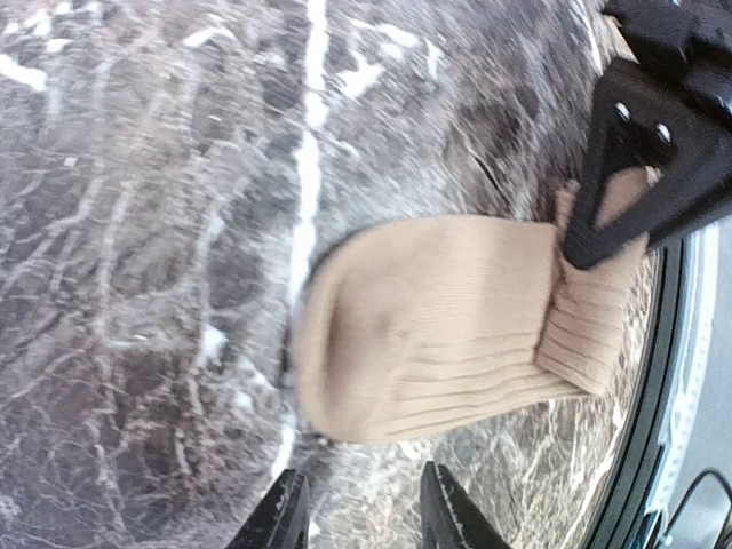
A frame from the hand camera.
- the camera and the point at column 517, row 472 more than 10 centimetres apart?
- Yes
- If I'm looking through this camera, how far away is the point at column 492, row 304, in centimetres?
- Approx. 13 centimetres
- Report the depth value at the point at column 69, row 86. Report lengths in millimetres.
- Approx. 87 millimetres
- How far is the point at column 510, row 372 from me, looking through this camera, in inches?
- Approx. 5 inches
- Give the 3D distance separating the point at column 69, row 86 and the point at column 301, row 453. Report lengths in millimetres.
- Approx. 135 millimetres
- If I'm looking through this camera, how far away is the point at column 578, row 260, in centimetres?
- Approx. 14 centimetres
